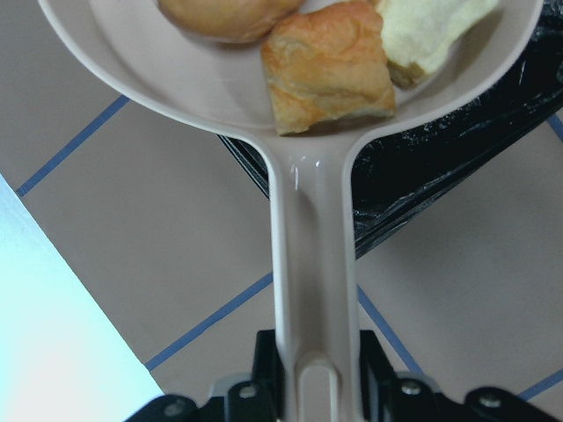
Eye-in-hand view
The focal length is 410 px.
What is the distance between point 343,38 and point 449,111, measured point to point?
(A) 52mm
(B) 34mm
A

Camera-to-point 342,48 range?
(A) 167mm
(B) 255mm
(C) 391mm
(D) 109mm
A

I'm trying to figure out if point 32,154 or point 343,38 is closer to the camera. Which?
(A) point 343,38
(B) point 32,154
A

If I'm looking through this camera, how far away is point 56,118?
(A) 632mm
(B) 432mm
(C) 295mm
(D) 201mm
B

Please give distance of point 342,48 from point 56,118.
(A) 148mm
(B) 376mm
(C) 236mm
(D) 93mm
B

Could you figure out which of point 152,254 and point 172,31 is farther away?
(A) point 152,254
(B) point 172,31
A

